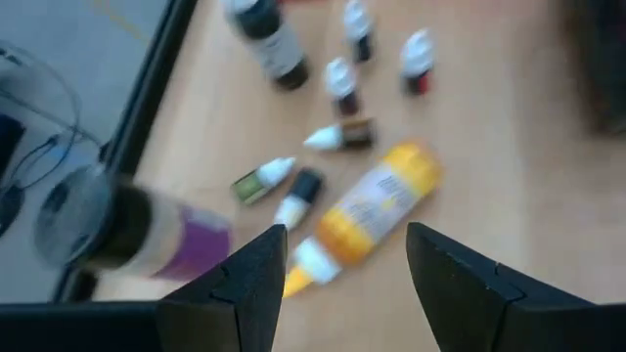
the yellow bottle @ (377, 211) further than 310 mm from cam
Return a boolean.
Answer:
false
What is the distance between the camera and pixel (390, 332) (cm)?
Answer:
Depth: 17.8 cm.
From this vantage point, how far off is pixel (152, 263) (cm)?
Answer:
Pixel (152, 263) sits about 15.1 cm away.
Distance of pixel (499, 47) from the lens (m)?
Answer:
Roughly 0.222 m from the viewpoint.
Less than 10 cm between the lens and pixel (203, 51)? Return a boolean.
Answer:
false
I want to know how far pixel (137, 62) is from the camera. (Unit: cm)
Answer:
Maybe 176.0 cm.
